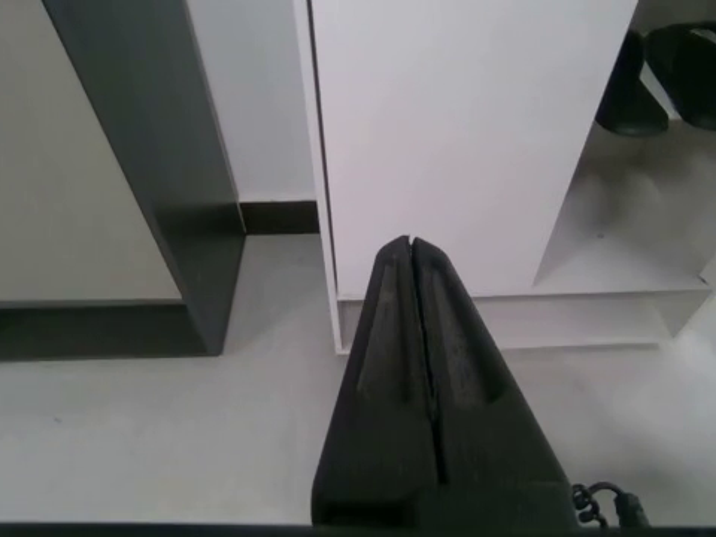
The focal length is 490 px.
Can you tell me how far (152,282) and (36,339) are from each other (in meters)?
0.244

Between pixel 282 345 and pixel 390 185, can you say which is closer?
pixel 390 185

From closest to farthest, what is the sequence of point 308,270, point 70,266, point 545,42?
1. point 545,42
2. point 70,266
3. point 308,270

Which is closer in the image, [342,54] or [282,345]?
[342,54]

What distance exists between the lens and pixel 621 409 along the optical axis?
58.7cm

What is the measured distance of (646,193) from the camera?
2.069 ft

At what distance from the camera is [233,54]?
586 millimetres

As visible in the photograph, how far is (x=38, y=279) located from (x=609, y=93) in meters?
0.596

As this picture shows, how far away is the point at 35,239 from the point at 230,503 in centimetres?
33.4

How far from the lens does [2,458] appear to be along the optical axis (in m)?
0.562

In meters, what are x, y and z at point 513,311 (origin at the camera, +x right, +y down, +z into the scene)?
(0.208, 0.056, 0.645)

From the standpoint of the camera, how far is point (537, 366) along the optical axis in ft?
2.053

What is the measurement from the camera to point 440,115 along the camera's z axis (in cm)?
38.1

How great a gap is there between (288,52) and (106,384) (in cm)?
46.5

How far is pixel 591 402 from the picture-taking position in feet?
1.951

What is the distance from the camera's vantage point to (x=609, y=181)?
0.648 metres

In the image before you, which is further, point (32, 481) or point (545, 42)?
point (32, 481)

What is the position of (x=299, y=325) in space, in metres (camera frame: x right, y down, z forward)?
(-0.079, 0.078, 0.665)

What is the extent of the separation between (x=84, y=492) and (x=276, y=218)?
1.405ft

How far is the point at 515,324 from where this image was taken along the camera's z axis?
0.636 m

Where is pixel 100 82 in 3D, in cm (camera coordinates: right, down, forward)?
(-19.5, -14.1, 37.6)

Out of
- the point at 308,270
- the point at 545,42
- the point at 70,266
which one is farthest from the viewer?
the point at 308,270

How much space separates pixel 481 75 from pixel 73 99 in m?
0.305
